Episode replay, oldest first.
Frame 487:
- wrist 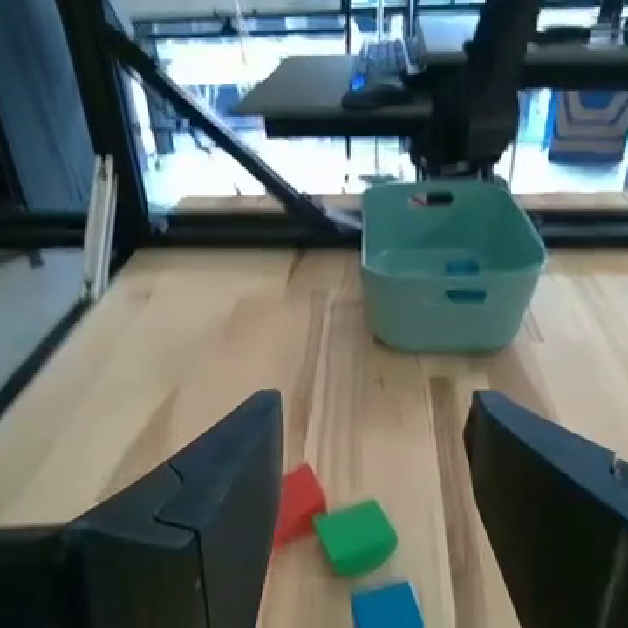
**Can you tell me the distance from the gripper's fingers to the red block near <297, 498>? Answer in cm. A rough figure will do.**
23 cm.

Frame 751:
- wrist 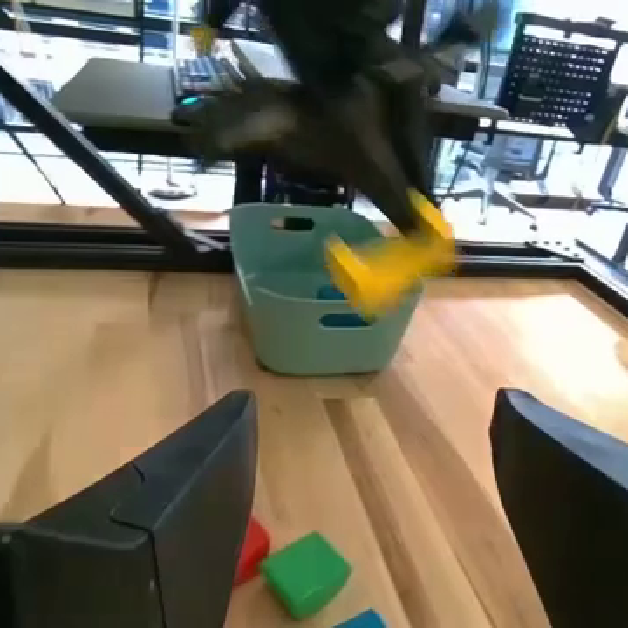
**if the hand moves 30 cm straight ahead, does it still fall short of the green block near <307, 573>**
No.

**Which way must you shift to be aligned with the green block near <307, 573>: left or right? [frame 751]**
Left.

